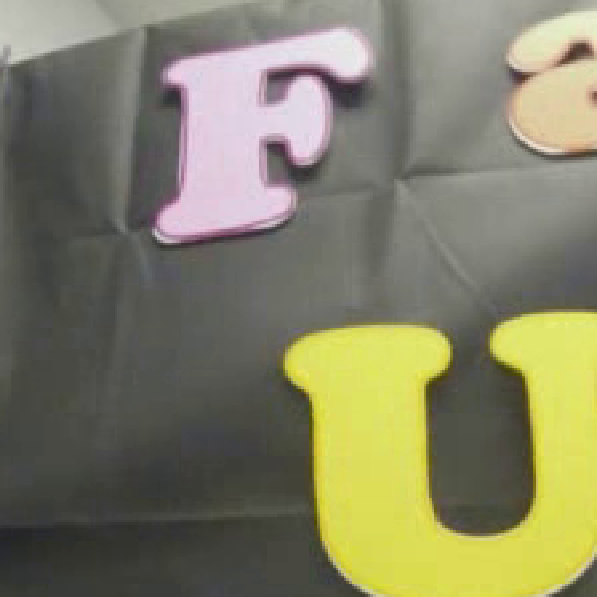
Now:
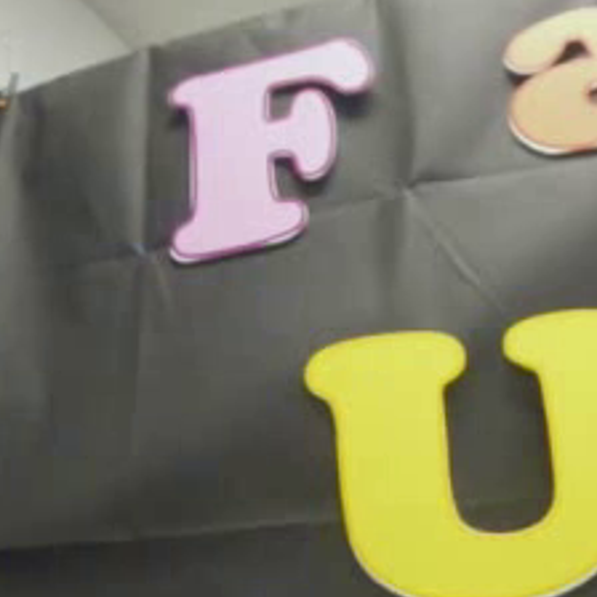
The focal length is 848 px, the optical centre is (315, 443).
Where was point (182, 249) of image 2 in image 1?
[166, 229]
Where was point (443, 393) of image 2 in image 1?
[426, 389]
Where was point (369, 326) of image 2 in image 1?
[353, 317]
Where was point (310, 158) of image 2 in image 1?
[303, 144]
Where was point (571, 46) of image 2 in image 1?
[577, 47]
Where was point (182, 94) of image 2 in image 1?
[176, 74]
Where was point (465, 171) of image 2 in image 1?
[460, 167]
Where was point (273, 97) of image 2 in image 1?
[269, 81]
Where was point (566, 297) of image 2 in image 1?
[556, 298]
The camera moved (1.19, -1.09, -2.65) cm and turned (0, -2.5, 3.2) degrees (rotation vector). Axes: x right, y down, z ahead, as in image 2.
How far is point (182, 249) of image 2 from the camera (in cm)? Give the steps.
Match in image 1: (166, 229)
Lens distortion: too large to triangulate
Depth ≈ 104.3 cm
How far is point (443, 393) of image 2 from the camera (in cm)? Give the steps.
Match in image 1: (426, 389)
Lens distortion: too large to triangulate
Depth ≈ 88.4 cm
